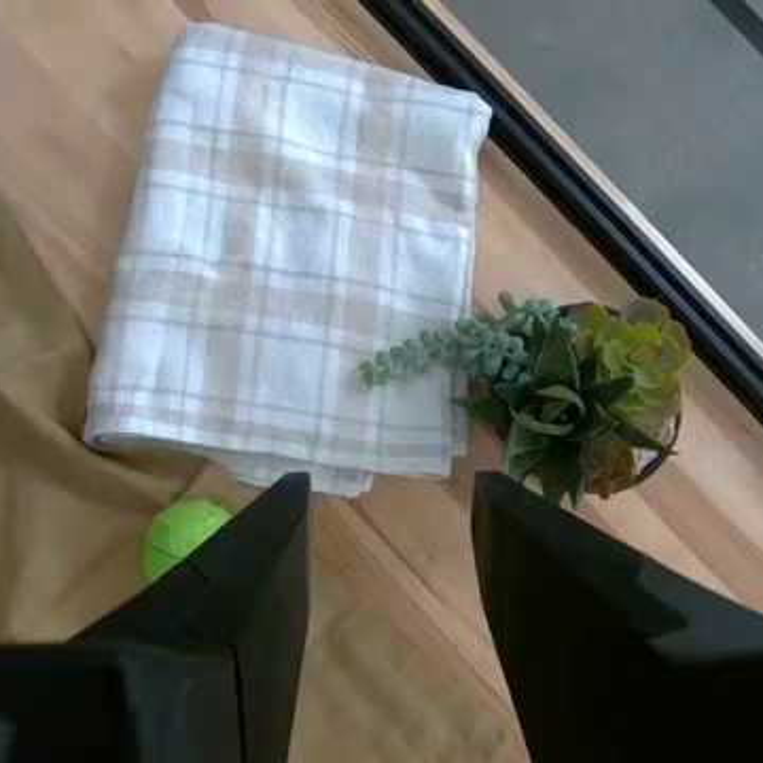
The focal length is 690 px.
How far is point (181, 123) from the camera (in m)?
0.388
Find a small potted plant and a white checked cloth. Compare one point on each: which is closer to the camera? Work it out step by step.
Small potted plant: pixel (573, 369), depth ≈ 33.4 cm
White checked cloth: pixel (295, 253), depth ≈ 38.9 cm
Depths: 33.4 < 38.9
Closer to the camera: small potted plant
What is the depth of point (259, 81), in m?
0.398
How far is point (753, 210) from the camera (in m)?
1.521
